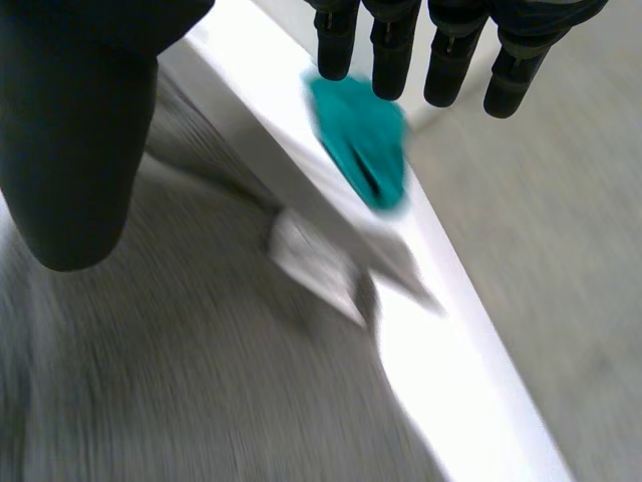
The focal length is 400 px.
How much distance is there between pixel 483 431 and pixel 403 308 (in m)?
0.141

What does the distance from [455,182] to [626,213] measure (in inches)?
11.73

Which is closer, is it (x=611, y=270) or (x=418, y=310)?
(x=418, y=310)

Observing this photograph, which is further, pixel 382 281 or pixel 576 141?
pixel 576 141

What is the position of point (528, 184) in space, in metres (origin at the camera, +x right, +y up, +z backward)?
(0.385, 0.098, -0.718)

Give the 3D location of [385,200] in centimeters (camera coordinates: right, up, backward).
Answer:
(8.6, 4.7, -50.2)

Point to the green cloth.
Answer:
(361,141)

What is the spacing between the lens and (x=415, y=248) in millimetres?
539

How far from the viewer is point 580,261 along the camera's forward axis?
0.623m

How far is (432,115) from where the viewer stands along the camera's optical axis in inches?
34.91

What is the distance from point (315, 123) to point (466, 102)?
1.736 ft

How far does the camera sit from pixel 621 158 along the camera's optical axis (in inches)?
24.89

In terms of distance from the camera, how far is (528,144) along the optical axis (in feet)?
2.440

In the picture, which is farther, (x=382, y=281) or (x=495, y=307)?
(x=495, y=307)

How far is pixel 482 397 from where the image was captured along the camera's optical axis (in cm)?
42.9

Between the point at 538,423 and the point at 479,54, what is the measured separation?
2.219 ft

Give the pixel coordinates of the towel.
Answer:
(151, 382)

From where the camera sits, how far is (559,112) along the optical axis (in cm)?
72.4

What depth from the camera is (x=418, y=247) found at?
55.7 cm
